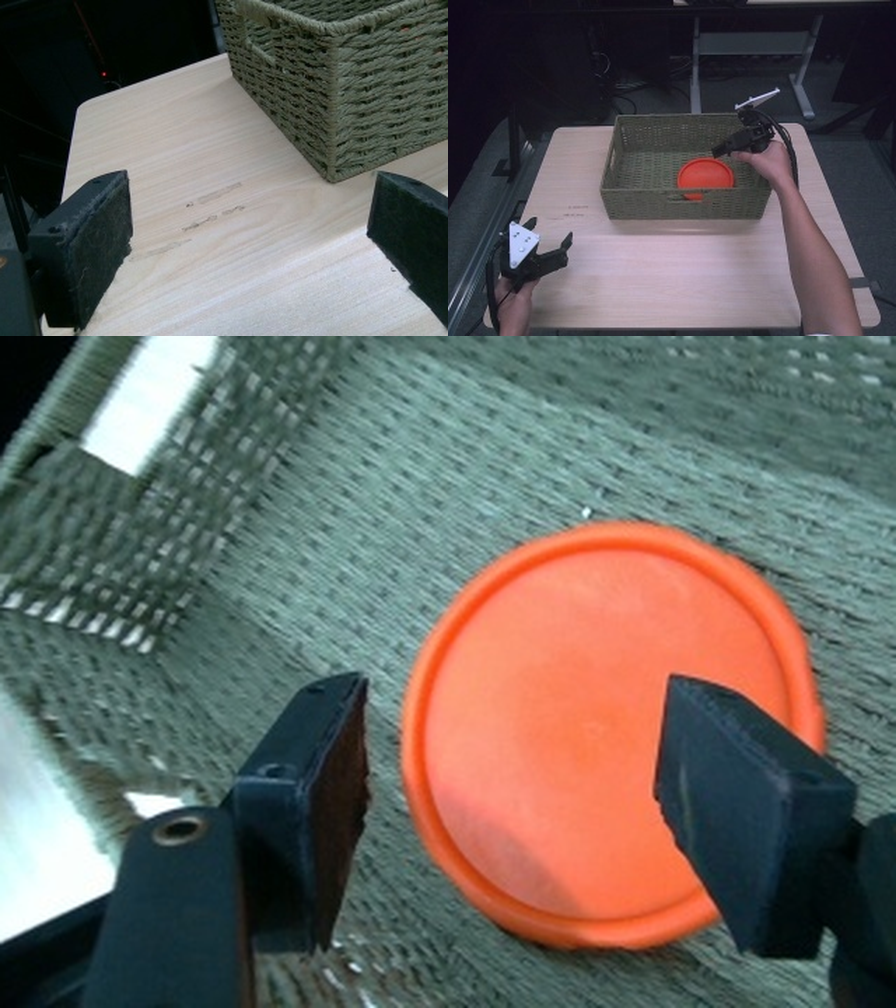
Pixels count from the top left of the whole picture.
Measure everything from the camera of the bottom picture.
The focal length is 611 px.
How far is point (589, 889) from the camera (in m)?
0.20
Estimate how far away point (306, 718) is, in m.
0.08
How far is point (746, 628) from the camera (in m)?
0.20
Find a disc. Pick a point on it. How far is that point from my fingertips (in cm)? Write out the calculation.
Where the fingertips would meet: pixel (501, 707), depth: about 11.2 cm
Disc: pixel (603, 729), depth: about 21.6 cm
Forward = object depth - fingertip depth = 21.6 - 11.2 = 10.4 cm
Right of the fingertips: about 4.4 cm
Down from the fingertips: about 1.4 cm
Distance = sqrt(forward^2 + right^2 + down^2) = sqrt(10.4^2 + 4.4^2 + 1.4^2) = 11.4 cm
